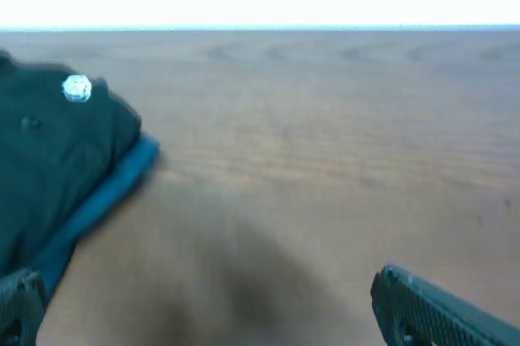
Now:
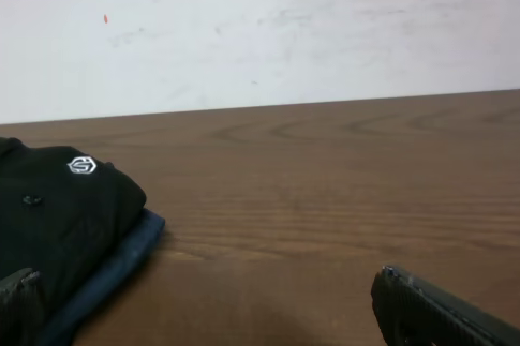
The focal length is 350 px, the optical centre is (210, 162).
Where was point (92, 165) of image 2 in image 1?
[87, 87]
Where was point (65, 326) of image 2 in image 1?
[69, 238]
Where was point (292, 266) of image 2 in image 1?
[276, 191]
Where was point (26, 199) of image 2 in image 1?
[24, 121]
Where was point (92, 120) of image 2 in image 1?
[80, 26]
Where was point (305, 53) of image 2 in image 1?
out of view
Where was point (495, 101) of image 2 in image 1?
[499, 35]
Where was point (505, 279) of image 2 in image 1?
[463, 212]
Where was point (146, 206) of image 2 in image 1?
[141, 129]
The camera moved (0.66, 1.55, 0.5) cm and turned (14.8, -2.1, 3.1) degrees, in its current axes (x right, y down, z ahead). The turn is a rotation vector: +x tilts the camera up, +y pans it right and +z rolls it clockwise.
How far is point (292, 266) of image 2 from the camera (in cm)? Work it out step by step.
Match in image 1: (276, 191)
Lens distortion: small
With the camera's turn undone = (276, 191) rotated by (-14.8, 2.1, -3.1) degrees = (298, 282)
Disparity in y = 282 - 266 = 16 px
Pixels from centre = 282 - 162 = 120 px
Depth = (focal length · move down - pixels from centre · move ahead) / disparity = (350 · 1.55 - 120 · 0.5) / 16 = (542.5 - 60) / 16 = 482.5 / 16 = 30.2 cm
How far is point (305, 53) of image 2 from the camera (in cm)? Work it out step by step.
Match in image 1: out of view, so can't triangulate
Depth ≈ 55.0 cm
